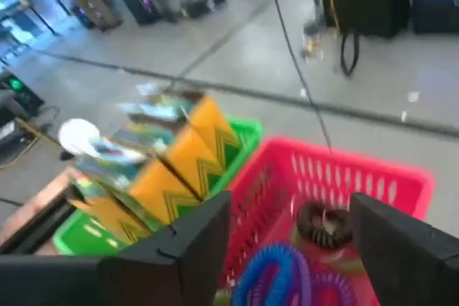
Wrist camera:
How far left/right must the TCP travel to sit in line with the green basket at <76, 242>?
left by 16cm
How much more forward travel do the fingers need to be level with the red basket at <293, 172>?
10cm
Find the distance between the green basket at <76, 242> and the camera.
22cm
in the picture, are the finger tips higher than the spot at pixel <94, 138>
no
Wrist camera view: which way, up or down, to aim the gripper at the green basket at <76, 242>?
down
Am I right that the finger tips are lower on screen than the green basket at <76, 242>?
no
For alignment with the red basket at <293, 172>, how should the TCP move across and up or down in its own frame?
right by 1cm; down by 3cm
